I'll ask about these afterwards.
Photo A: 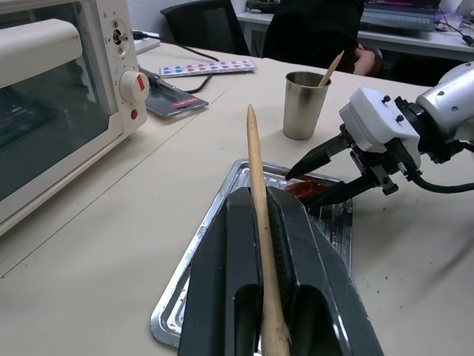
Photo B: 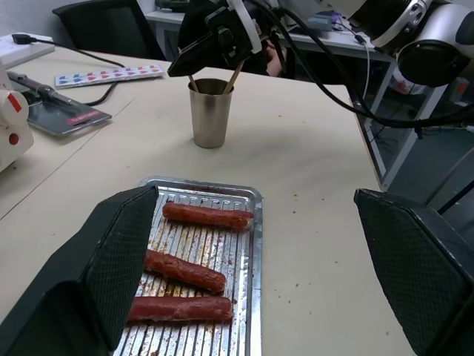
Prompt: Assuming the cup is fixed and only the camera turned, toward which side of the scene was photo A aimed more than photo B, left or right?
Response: Left.

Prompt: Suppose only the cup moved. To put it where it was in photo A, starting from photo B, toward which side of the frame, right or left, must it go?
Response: Right.

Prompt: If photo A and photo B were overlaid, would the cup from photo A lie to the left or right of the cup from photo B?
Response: Right.

